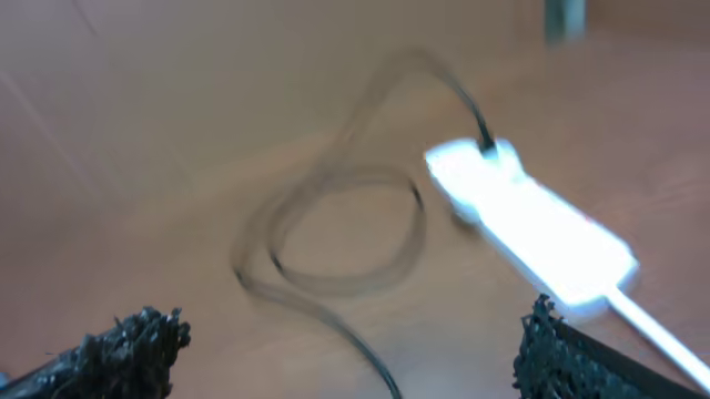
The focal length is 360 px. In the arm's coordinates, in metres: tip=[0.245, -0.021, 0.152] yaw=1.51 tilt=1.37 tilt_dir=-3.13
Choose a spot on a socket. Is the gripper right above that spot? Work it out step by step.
Socket: at (533, 226)
Spot straight below the gripper: below the image
Error right in the image ≈ 0.104 m
Error up in the image ≈ 0.160 m
Image right, in the arm's axes = (cos(yaw), sin(yaw)) = (cos(1.51), sin(1.51)) = (0.061, 0.998)
Image up, in the arm's axes = (-sin(yaw), cos(yaw)) = (-0.998, 0.061)
Move = error right · image right + error up · image up = 0.104 · (0.061, 0.998) + 0.160 · (-0.998, 0.061) = (-0.153, 0.114) m
Target = tip + move = (0.245, -0.021) + (-0.153, 0.114) = (0.092, 0.093) m
Distance to move = √((-0.153)² + 0.114²) = 0.191 m
Lined up (within 0.02 m)? 0.191 ≥ 0.02, so no
